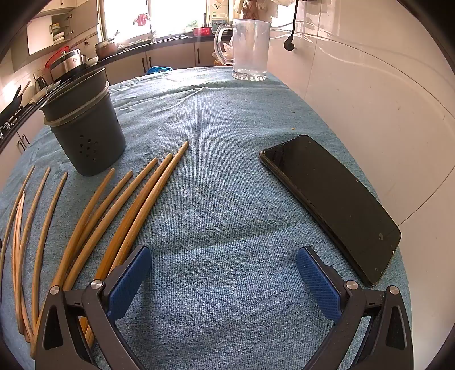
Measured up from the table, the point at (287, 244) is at 0mm.
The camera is 115mm above the table.
